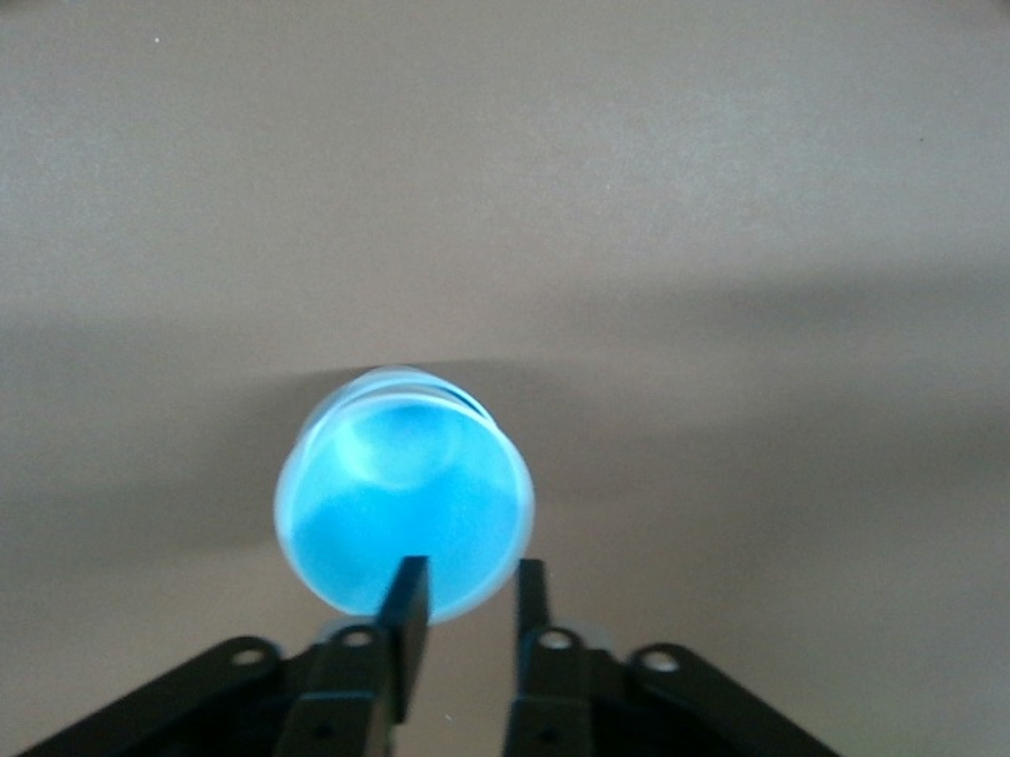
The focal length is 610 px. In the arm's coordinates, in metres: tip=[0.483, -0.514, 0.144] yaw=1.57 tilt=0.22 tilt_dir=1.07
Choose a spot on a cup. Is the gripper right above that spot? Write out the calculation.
Cup: at (395, 497)
Going straight down, the gripper lands at: (438, 478)
Offset right in the picture: about -0.019 m
Offset up in the picture: about -0.007 m
Picture right, in the arm's axes = (cos(yaw), sin(yaw)) = (cos(1.57), sin(1.57)) = (0.001, 1.000)
Picture up, in the arm's axes = (-sin(yaw), cos(yaw)) = (-1.000, 0.001)
Move = offset right * picture right + offset up * picture up = -0.019 * (0.001, 1.000) + (-0.007) * (-1.000, 0.001) = (0.007, -0.019) m
New position = tip + move = (0.483, -0.514) + (0.007, -0.019) = (0.490, -0.533) m
Distance to move = sqrt(0.007^2 + (-0.019)^2) = 0.02025 m
Lined up (within 0.02 m)? 0.02025 >= 0.02, so no
